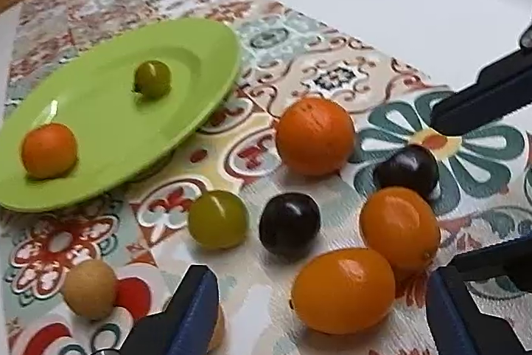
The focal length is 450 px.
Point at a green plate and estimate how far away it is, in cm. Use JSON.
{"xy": [124, 132], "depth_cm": 29.1}
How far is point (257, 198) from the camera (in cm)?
22.7
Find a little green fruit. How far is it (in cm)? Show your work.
Location: (217, 218)
Edges: (188, 219), (247, 219)
Size in the image = 247 - 188 = 59 px
True size ~ 2.7 cm
Distance from the camera = focal length * true size / size in the image = 450 * 2.7 / 59 = 20.6 cm
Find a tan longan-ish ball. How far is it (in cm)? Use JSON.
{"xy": [91, 285], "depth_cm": 17.9}
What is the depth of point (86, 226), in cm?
23.7
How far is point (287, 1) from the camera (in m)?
0.41
